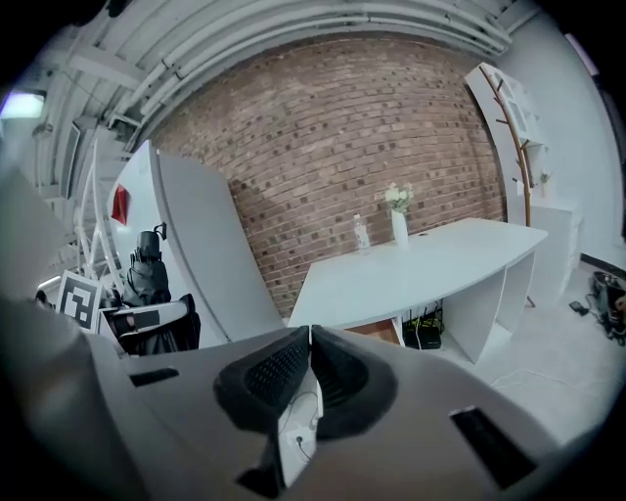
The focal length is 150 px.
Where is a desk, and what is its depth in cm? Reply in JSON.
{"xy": [430, 259], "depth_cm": 49.1}
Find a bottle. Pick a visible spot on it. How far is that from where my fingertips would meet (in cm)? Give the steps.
Where the fingertips would meet: at (304, 321), depth ≈ 10.7 cm
Bottle: at (362, 232), depth ≈ 74.4 cm
Ahead = object depth - fingertip depth = 74.4 - 10.7 = 63.7 cm
Right of the fingertips ≈ 26.2 cm
Down from the fingertips ≈ -15.6 cm
Total distance = √(ahead² + right² + down²) = √(63.7² + 26.2² + (-15.6)²) = 70.6 cm
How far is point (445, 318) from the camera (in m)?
0.782
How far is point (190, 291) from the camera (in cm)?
39.4
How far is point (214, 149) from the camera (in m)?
0.794
